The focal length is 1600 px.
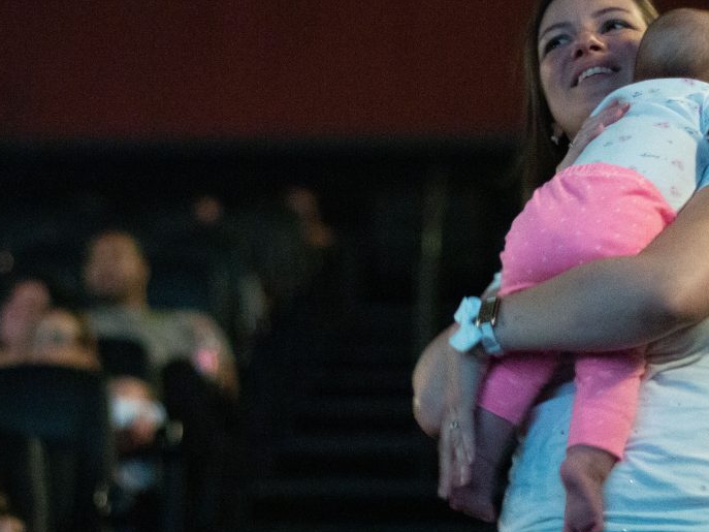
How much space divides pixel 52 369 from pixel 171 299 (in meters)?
1.62

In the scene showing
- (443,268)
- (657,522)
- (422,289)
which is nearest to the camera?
(657,522)

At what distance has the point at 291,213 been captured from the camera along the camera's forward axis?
815cm

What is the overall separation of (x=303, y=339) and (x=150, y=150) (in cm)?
318

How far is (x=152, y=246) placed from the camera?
6494mm

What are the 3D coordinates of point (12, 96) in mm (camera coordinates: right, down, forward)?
(-2027, -1005, 9476)

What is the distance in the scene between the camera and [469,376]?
1394 millimetres

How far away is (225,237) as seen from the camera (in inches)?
260

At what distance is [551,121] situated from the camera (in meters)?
1.70

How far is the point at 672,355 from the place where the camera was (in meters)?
1.32

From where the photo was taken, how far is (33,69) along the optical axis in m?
9.47

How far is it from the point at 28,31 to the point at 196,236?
3403 millimetres

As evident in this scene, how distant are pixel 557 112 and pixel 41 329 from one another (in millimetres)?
3159

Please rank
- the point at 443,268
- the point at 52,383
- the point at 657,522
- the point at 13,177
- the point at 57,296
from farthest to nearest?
the point at 13,177
the point at 443,268
the point at 57,296
the point at 52,383
the point at 657,522

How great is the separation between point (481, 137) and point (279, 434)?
3978mm

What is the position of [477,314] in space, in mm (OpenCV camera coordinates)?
(106, 42, 1380)

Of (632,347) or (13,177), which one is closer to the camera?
(632,347)

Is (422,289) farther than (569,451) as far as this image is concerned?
Yes

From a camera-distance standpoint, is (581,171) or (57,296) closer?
(581,171)

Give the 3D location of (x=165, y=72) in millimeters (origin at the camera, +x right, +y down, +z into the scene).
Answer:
(-1114, -1139, 9441)

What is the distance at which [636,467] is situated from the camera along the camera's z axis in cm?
129

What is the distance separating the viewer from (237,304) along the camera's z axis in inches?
245

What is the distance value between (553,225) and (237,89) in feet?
26.8
